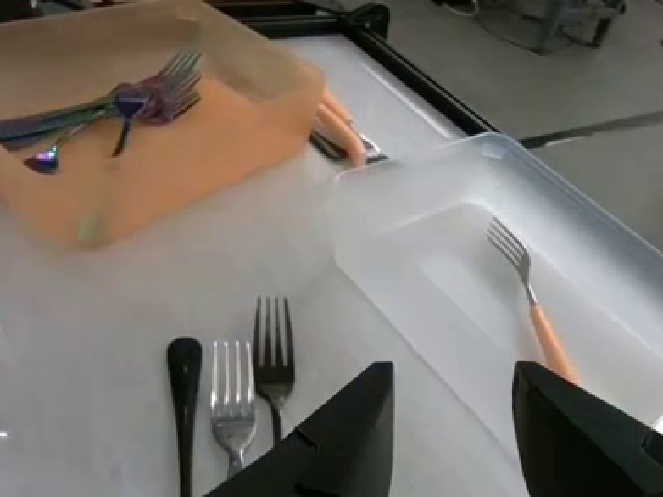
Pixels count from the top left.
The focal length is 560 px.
(1) On a slide of this picture viewed from its reverse side, which way from the dark fork at (272, 343) is the orange-handled fork at (506, 241), left or right?
Solution: left
(2) If this photo were mirrored left-to-right, would the orange-handled fork at (506, 241) then appear to the right of the dark fork at (272, 343)?
Solution: no
(3) Sweeping upward from the bottom border of the picture, would the orange-handled fork at (506, 241) be reached before the dark fork at (272, 343)?
Solution: no
